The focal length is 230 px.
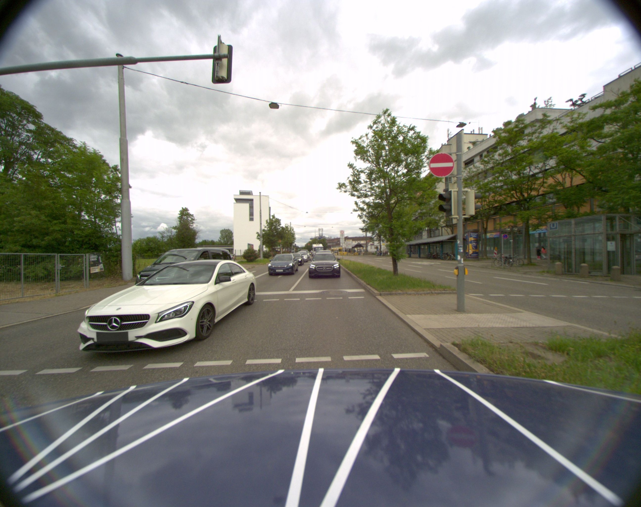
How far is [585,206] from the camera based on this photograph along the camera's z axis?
21036mm

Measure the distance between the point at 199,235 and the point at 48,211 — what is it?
5730 cm

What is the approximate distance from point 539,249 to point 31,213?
4469cm

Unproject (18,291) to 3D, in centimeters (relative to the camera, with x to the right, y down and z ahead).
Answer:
(-1235, 142, 916)

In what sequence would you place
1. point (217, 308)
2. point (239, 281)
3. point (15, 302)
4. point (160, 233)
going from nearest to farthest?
point (217, 308) → point (239, 281) → point (15, 302) → point (160, 233)

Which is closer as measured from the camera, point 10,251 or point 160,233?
point 10,251

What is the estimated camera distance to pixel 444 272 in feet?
56.2

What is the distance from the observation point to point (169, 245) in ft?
194

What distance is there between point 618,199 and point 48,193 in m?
29.9

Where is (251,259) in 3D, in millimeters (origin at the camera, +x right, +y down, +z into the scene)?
(-9389, 428, 29987)

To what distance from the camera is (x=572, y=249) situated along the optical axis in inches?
545

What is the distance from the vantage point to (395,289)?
8036mm

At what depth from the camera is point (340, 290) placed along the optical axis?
939 cm

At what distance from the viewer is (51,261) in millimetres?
10248

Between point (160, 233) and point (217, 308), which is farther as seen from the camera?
point (160, 233)

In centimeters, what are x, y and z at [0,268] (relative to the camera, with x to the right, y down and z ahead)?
(-1404, 55, 985)

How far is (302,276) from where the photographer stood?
15339mm

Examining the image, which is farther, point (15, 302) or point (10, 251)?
point (10, 251)

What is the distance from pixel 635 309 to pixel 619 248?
11.1m

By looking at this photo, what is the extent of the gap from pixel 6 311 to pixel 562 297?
1802 cm

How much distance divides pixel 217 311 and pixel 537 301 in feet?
31.5

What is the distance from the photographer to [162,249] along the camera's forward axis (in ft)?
179

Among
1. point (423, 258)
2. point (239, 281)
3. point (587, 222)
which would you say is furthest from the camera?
point (423, 258)
